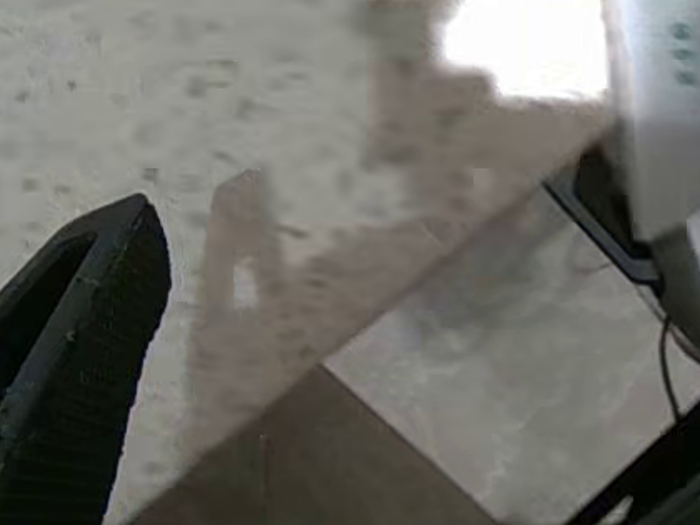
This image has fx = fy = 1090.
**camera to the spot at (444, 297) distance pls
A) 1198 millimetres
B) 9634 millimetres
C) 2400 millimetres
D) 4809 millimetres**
A)

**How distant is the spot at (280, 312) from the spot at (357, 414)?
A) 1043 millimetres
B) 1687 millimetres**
A)

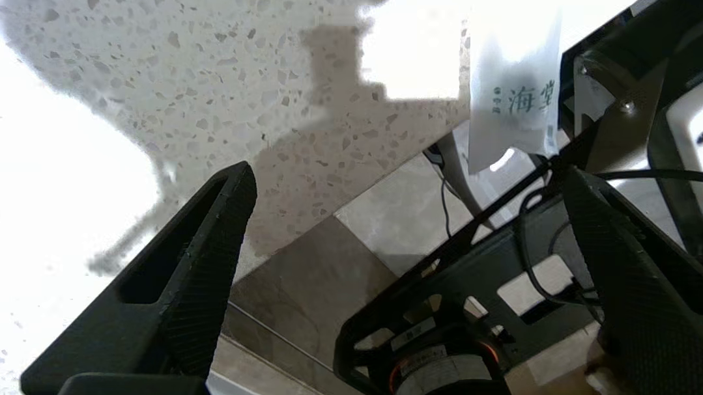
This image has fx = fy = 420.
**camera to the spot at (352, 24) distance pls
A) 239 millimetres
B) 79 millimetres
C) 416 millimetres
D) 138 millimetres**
D)

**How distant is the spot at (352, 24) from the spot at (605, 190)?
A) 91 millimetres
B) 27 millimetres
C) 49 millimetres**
A)

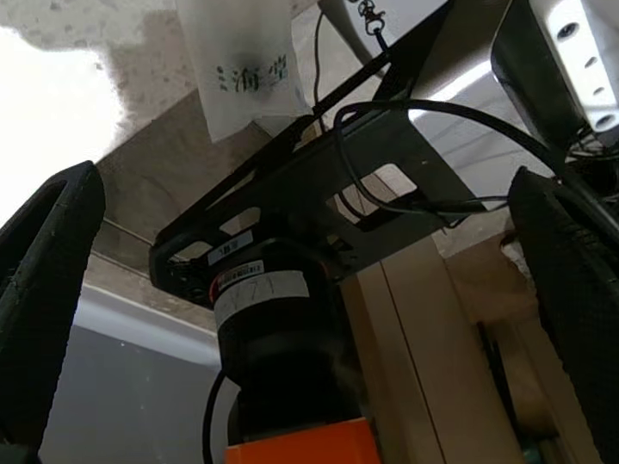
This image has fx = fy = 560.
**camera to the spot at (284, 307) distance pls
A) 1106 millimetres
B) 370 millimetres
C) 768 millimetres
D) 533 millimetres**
B)

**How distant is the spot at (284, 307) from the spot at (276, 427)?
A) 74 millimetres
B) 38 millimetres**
A)

